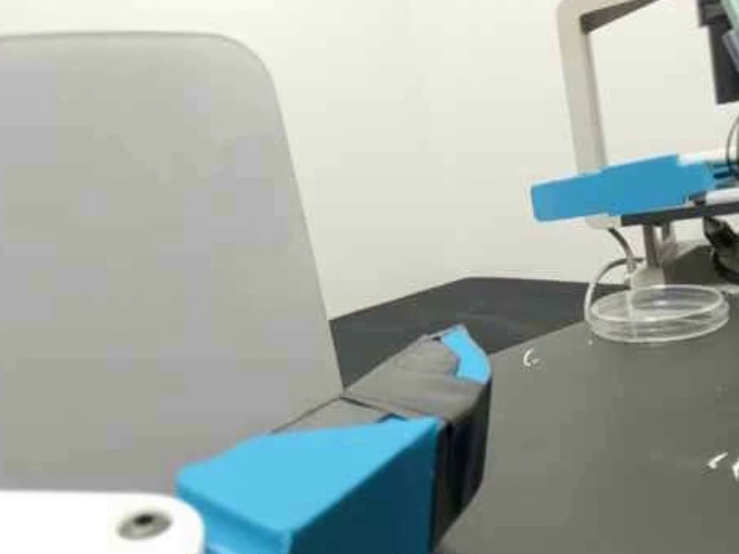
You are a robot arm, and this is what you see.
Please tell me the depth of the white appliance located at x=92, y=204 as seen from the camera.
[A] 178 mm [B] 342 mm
B
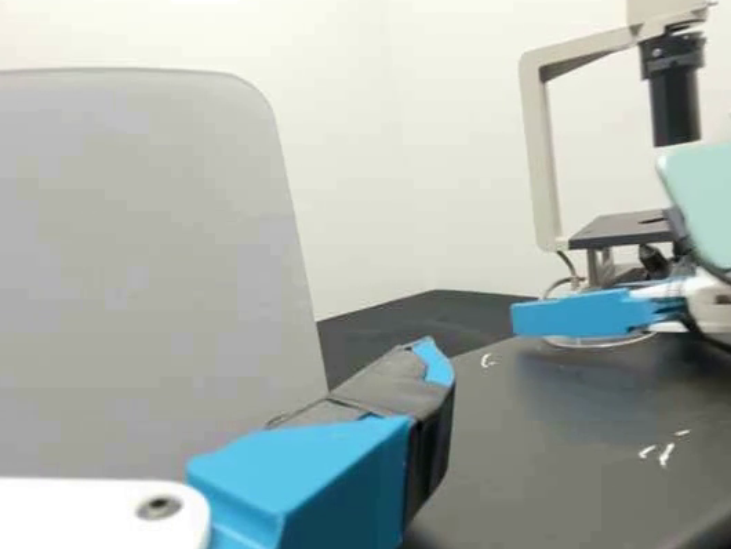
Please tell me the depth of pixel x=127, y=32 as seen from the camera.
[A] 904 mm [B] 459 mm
A
